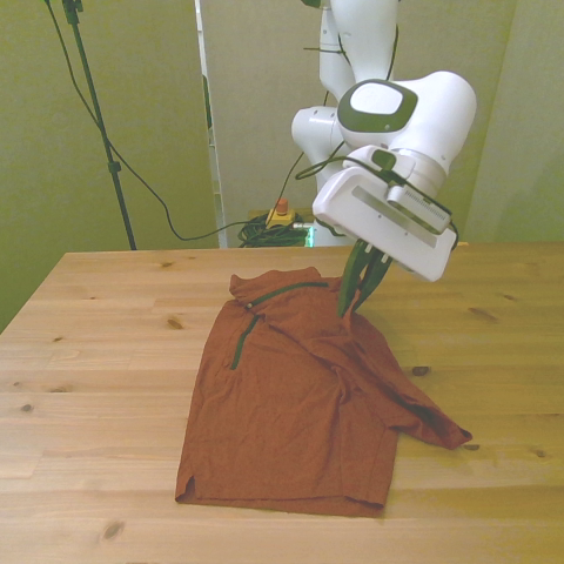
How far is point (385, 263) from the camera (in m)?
0.595
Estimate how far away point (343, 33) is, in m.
0.720
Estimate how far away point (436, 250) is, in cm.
60.7
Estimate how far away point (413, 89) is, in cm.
60.0
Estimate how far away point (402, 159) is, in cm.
56.6
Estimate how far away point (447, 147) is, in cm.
57.8
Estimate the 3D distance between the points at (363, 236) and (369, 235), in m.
0.008
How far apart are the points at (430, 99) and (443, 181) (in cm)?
10.5
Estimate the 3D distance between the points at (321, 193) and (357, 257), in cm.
9.4
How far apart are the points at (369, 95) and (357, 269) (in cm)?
23.1
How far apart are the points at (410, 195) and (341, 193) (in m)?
0.091
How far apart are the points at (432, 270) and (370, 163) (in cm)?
16.6
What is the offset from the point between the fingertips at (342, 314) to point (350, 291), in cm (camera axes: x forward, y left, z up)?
-1.1, -0.9, 2.9
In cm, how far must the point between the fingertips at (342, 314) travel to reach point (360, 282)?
4.7
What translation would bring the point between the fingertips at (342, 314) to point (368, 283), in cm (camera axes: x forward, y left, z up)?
-0.4, -3.3, 4.0
